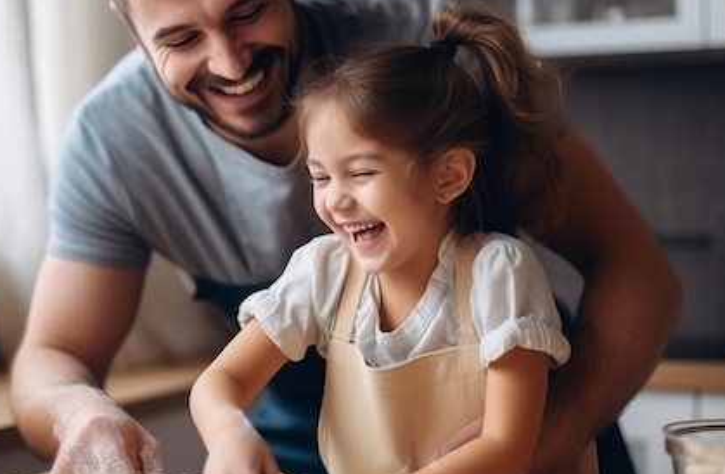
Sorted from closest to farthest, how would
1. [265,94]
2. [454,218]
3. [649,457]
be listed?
1. [454,218]
2. [265,94]
3. [649,457]

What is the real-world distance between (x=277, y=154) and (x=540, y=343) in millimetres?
578

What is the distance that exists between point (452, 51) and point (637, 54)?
1.43 m

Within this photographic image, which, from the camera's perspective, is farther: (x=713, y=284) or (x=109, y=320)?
(x=713, y=284)

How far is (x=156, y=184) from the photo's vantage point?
1656mm

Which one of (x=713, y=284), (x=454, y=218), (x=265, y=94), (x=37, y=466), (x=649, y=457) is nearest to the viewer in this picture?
(x=454, y=218)

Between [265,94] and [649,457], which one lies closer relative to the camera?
[265,94]

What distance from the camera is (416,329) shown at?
1.18 metres

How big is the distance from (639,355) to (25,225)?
1290 millimetres

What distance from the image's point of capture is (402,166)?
1.13 m

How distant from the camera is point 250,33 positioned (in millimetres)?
1428

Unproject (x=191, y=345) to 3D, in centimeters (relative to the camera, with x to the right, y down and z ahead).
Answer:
(-33, 21, 257)

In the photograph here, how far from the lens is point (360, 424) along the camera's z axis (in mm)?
1195

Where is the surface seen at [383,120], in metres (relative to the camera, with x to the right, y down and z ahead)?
(0.02, -0.10, 1.13)

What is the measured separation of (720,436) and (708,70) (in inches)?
72.5

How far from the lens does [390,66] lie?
3.84 ft

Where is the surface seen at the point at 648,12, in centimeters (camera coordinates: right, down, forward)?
(55, -43, 258)

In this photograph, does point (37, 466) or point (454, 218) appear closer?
point (454, 218)

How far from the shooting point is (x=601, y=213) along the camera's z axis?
1.51 metres

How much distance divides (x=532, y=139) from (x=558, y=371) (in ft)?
0.76

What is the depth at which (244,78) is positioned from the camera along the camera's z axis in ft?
4.69

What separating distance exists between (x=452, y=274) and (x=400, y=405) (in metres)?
0.12

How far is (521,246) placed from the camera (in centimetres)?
118
